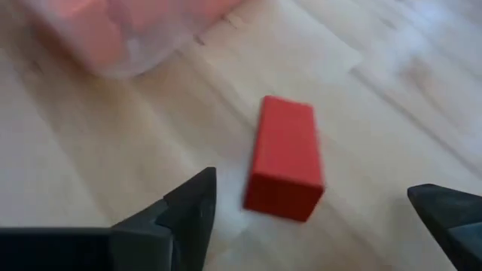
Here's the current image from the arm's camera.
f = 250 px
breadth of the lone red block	3.0cm
